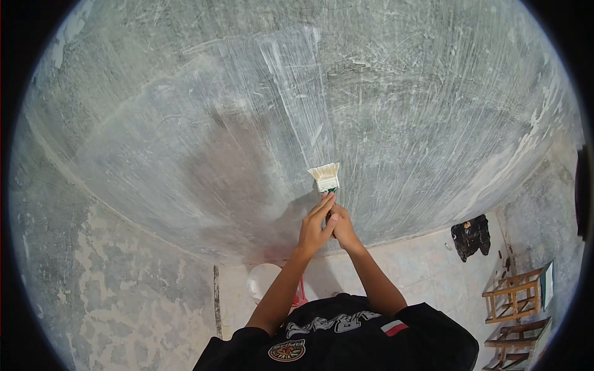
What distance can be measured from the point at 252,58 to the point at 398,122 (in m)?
0.351

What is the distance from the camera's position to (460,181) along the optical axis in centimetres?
66.9

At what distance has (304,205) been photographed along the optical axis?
700 millimetres

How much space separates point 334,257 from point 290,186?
103.8cm

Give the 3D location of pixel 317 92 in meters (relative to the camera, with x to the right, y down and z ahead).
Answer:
(0.033, -0.189, 0.326)

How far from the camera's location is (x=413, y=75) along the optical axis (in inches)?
11.13

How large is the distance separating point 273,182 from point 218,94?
12.15 inches

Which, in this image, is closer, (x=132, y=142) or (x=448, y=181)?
(x=132, y=142)

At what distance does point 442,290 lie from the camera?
1116 millimetres

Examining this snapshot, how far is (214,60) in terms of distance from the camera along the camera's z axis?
238mm

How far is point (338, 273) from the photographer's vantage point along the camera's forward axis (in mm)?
1384

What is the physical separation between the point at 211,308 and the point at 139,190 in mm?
1163

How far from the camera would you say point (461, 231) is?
1.329 m

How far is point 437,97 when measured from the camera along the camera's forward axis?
320 mm

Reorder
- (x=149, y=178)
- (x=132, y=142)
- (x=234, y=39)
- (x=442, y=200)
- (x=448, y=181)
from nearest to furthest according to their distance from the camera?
(x=234, y=39) < (x=132, y=142) < (x=149, y=178) < (x=448, y=181) < (x=442, y=200)

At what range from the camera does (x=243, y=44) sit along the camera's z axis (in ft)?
0.735

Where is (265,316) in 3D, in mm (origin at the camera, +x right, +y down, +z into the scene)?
(-86, 307, 394)

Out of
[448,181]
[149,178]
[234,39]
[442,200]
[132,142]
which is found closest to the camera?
[234,39]

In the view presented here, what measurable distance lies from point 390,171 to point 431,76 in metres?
0.337

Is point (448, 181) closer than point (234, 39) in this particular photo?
No

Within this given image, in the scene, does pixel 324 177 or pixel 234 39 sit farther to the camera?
pixel 324 177

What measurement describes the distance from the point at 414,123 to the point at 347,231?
0.327 meters

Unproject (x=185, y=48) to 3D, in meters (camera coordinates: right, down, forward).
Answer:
(-0.190, -0.239, 0.200)
